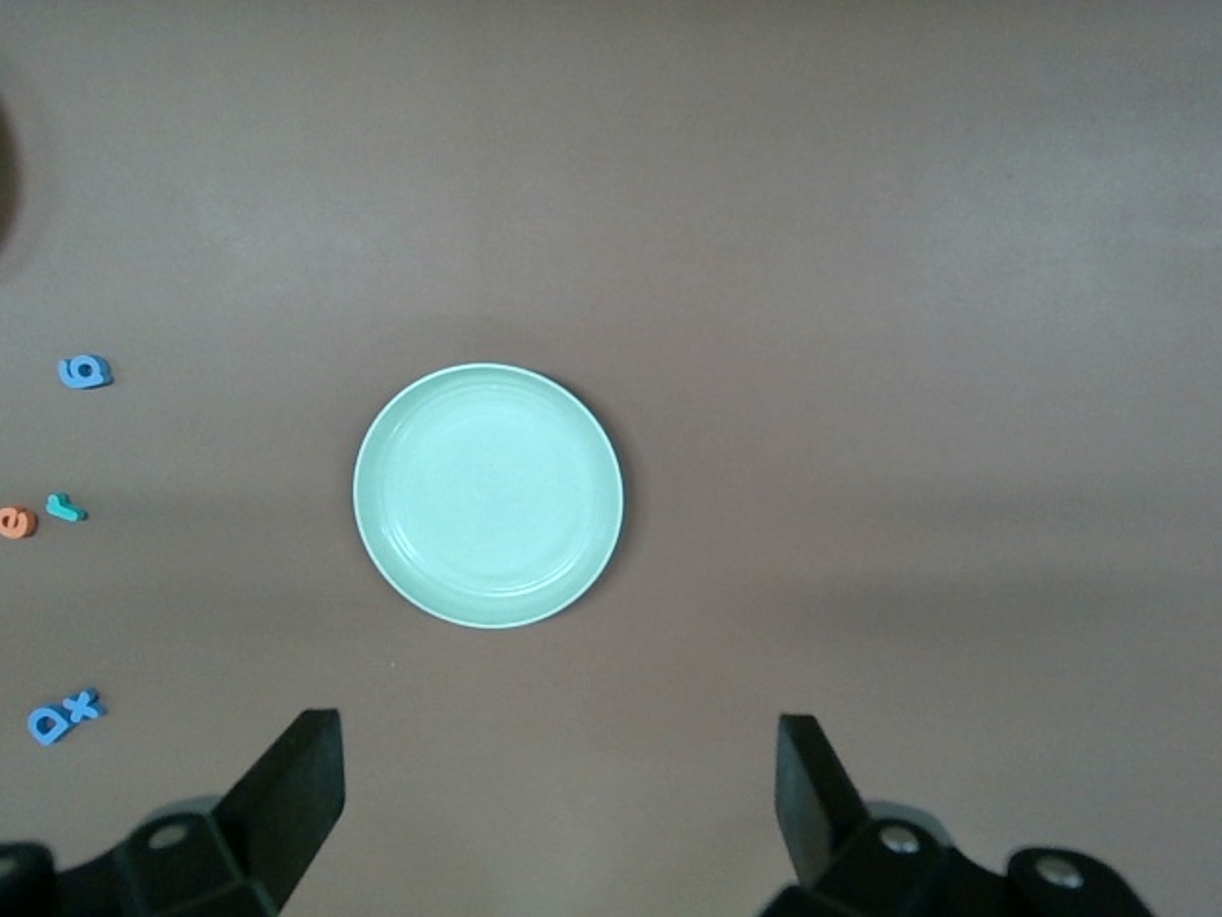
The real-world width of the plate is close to 19.8 centimeters.
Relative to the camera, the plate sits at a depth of 55.9 centimeters.
